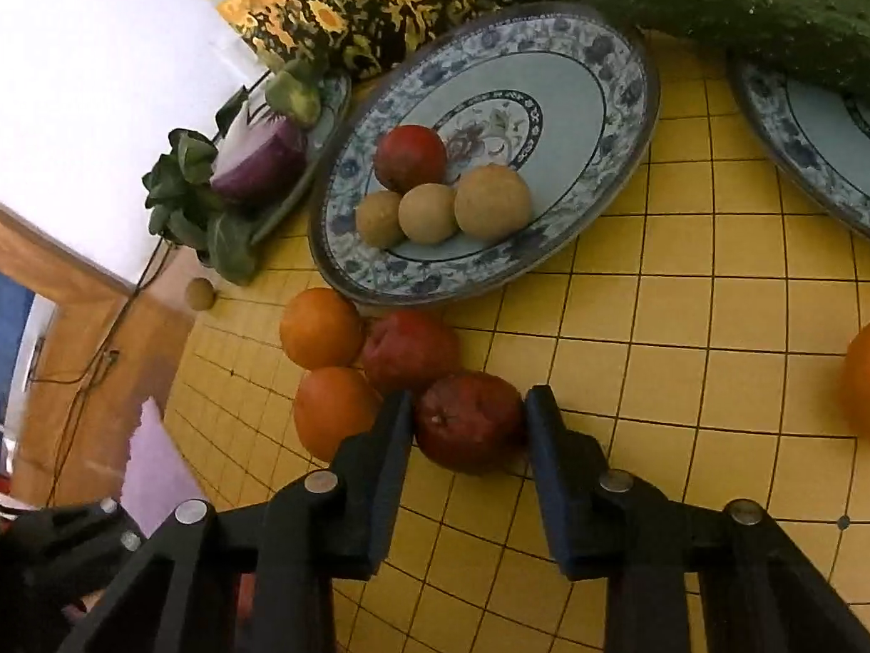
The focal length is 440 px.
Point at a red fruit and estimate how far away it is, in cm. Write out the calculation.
Pixel: (413, 153)
Edge pixels: (373, 167), (444, 147)
Span in pixels = √((444 − 373)² + (167 − 147)²) = 74 px
True span ≈ 3.1 cm
Distance from the camera = focal length × true span / span in pixels = 440 × 3.1 / 74 = 18.4 cm
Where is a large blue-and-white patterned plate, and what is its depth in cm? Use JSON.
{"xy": [540, 88], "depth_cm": 18.4}
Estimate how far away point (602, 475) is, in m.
0.08
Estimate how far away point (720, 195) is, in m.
0.12
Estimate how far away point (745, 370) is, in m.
0.10
